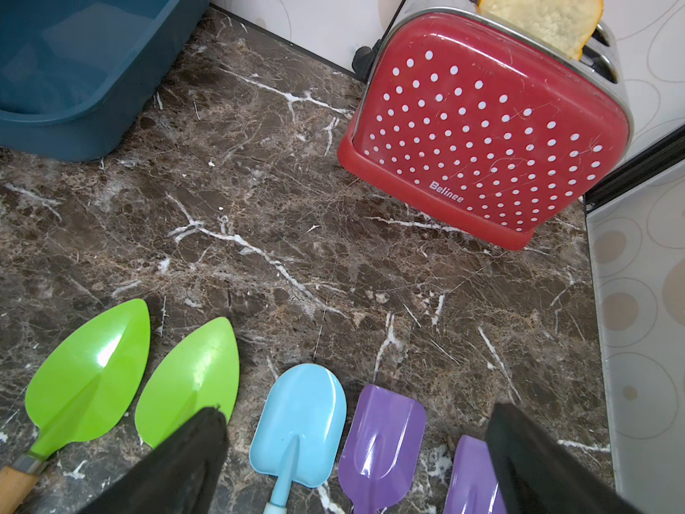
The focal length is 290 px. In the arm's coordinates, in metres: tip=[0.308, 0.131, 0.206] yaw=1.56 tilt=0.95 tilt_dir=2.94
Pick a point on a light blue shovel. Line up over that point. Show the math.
Light blue shovel: pixel (303, 413)
Where the gripper would land: (304, 413)
Error right in the image ≈ -0.001 m
Error up in the image ≈ 0.000 m
Image right, in the arm's axes = (cos(yaw), sin(yaw)) = (cos(1.56), sin(1.56)) = (0.011, 1.000)
Image up, in the arm's axes = (-sin(yaw), cos(yaw)) = (-1.000, 0.011)
Move = error right × image right + error up × image up = -0.001 × (0.011, 1.000) + 0.000 × (-1.000, 0.011) = (0.000, -0.001) m
Goal = tip + move = (0.308, 0.131) + (0.000, -0.001) = (0.308, 0.130) m
Distance to move = √(0.000² + (-0.001)²) = 0.001 m
Lined up before moving (within 0.02 m)? 0.001 < 0.02, so yes
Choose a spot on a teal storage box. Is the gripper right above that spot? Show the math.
Teal storage box: pixel (37, 129)
Where the gripper would land: (304, 413)
Error right in the image ≈ -0.241 m
Error up in the image ≈ 0.192 m
Image right, in the arm's axes = (cos(yaw), sin(yaw)) = (cos(1.56), sin(1.56)) = (0.011, 1.000)
Image up, in the arm's axes = (-sin(yaw), cos(yaw)) = (-1.000, 0.011)
Move = error right × image right + error up × image up = -0.241 × (0.011, 1.000) + 0.192 × (-1.000, 0.011) = (-0.195, -0.239) m
Goal = tip + move = (0.308, 0.131) + (-0.195, -0.239) = (0.113, -0.108) m
Distance to move = √((-0.195)² + (-0.239)²) = 0.308 m
Lined up (within 0.02 m)? 0.308 ≥ 0.02, so no
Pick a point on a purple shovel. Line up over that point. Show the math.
Purple shovel: pixel (381, 432)
Where the gripper would land: (304, 413)
Error right in the image ≈ 0.069 m
Error up in the image ≈ -0.013 m
Image right, in the arm's axes = (cos(yaw), sin(yaw)) = (cos(1.56), sin(1.56)) = (0.011, 1.000)
Image up, in the arm's axes = (-sin(yaw), cos(yaw)) = (-1.000, 0.011)
Move = error right × image right + error up × image up = 0.069 × (0.011, 1.000) + (-0.013) × (-1.000, 0.011) = (0.014, 0.069) m
Goal = tip + move = (0.308, 0.131) + (0.014, 0.069) = (0.322, 0.200) m
Distance to move = √(0.014² + 0.069²) = 0.070 m
Lined up before moving (within 0.02 m)? 0.070 ≥ 0.02, so no
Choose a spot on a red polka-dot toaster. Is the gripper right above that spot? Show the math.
Red polka-dot toaster: pixel (482, 141)
Where the gripper would land: (304, 413)
Error right in the image ≈ 0.140 m
Error up in the image ≈ 0.223 m
Image right, in the arm's axes = (cos(yaw), sin(yaw)) = (cos(1.56), sin(1.56)) = (0.011, 1.000)
Image up, in the arm's axes = (-sin(yaw), cos(yaw)) = (-1.000, 0.011)
Move = error right × image right + error up × image up = 0.140 × (0.011, 1.000) + 0.223 × (-1.000, 0.011) = (-0.221, 0.142) m
Goal = tip + move = (0.308, 0.131) + (-0.221, 0.142) = (0.087, 0.273) m
Distance to move = √((-0.221)² + 0.142²) = 0.263 m
Lined up (within 0.02 m)? 0.263 ≥ 0.02, so no
